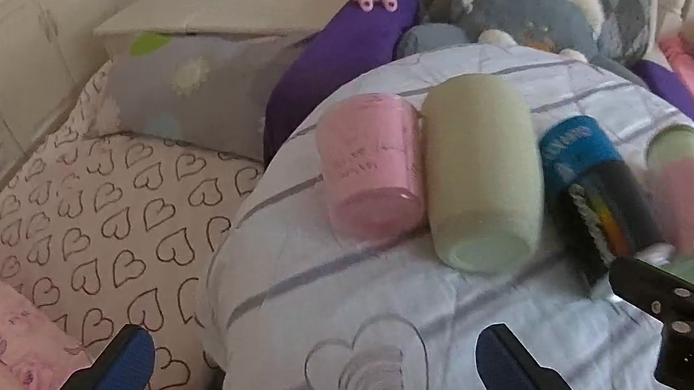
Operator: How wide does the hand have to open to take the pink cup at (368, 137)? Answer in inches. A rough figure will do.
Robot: I'd put it at 2 in.
